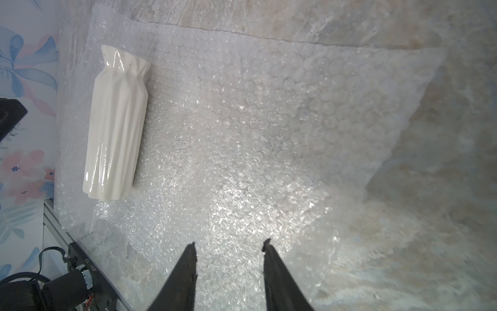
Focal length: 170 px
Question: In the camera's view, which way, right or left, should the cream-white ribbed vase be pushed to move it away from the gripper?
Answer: left

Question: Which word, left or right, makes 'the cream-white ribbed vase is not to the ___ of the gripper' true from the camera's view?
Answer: right

